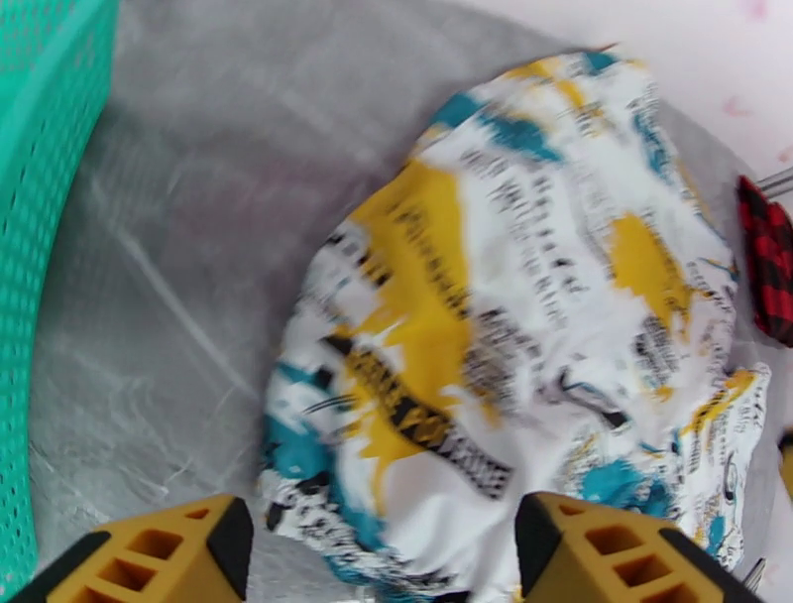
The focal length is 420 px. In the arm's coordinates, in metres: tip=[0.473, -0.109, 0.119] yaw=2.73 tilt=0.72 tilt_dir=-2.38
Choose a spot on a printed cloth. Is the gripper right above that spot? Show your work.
Printed cloth: at (402, 444)
Going straight down, the gripper lands at: (334, 462)
Error right in the image ≈ 0.028 m
Error up in the image ≈ 0.007 m
Image right, in the arm's axes = (cos(yaw), sin(yaw)) = (cos(2.73), sin(2.73)) = (-0.916, 0.400)
Image up, in the arm's axes = (-sin(yaw), cos(yaw)) = (-0.400, -0.916)
Move = error right * image right + error up * image up = 0.028 * (-0.916, 0.400) + 0.007 * (-0.400, -0.916) = (-0.028, 0.005) m
Goal = tip + move = (0.473, -0.109) + (-0.028, 0.005) = (0.445, -0.104) m
Length of the move = sqrt((-0.028)^2 + 0.005^2) = 0.028 m
Lined up (within 0.02 m)? 0.028 >= 0.02, so no
